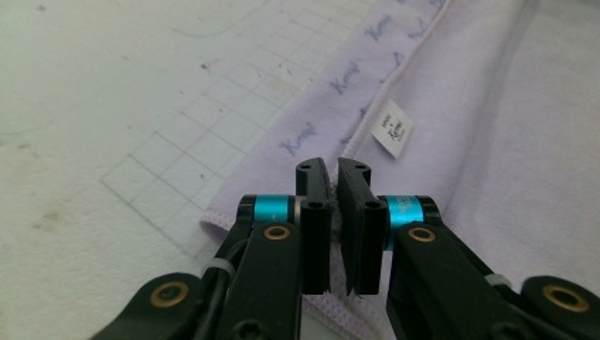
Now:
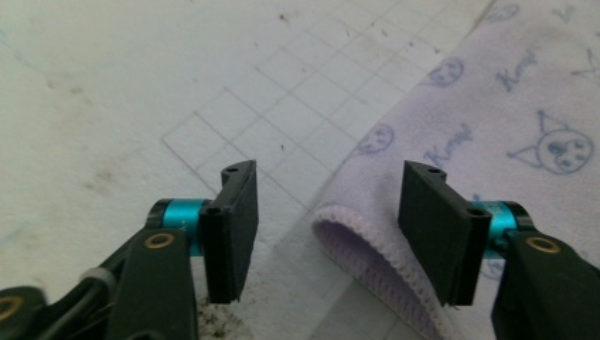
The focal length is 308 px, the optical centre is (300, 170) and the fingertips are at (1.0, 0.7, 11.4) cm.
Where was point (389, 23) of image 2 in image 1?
[294, 63]
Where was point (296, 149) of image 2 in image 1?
[213, 176]
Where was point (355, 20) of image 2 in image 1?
[266, 63]
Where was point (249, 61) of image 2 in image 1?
[175, 107]
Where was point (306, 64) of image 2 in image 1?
[223, 105]
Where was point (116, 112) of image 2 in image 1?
[60, 161]
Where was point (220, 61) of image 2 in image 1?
[150, 109]
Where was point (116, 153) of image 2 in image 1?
[61, 196]
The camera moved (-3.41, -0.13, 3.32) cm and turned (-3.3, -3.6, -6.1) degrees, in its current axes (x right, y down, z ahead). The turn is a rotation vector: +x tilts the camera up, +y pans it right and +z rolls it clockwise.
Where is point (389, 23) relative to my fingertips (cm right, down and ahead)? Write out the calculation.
In image 1: (294, 63)
Lens distortion: small
With the camera's turn undone = (294, 63) rotated by (3.3, 3.6, 6.1) degrees = (326, 43)
Shift in x = 326 − 389 = -63 px
Pixels from centre = 326 − 300 = 26 px
Depth = (focal length × move right − pixels from centre × move ahead) ÷ shift = (308 × (-3.41) − 26 × 3.32) ÷ (-63) = (-1050.28 − 86.32) ÷ (-63) = -1136.6 ÷ (-63) = 18.0 cm
Right of the camera = (x − centre x) × depth ÷ focal length = (389 − 300) × 18.0 ÷ 308 = 5.2 cm
Down from the camera = (y − centre y) × depth ÷ focal length = (23 − 170) × 18.0 ÷ 308 = -8.6 cm
From the fingertips = (right, down, depth) − fingertips = (5.2, -8.6, 18.0) − (1.0, 0.7, 11.4) = (4.2, -9.3, 6.6) cm
Between the fingers? no
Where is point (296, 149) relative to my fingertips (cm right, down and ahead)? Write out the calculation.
In image 1: (213, 176)
Lens distortion: small
With the camera's turn undone = (213, 176) rotated by (3.3, 3.6, 6.1) degrees = (234, 150)
Shift in x = 234 − 296 = -62 px
Pixels from centre = 234 − 300 = -66 px
Depth = (focal length × move right − pixels from centre × move ahead) ÷ shift = (308 × (-3.41) − (-66) × 3.32) ÷ (-62) = (-1050.28 − (-219.12)) ÷ (-62) = -831.16 ÷ (-62) = 13.4 cm
Right of the camera = (x − centre x) × depth ÷ focal length = (296 − 300) × 13.4 ÷ 308 = -0.2 cm
Down from the camera = (y − centre y) × depth ÷ focal length = (149 − 170) × 13.4 ÷ 308 = -0.9 cm
From the fingertips = (right, down, depth) − fingertips = (-0.2, -0.9, 13.4) − (1.0, 0.7, 11.4) = (-1.2, -1.6, 2.0) cm
Between the fingers? no
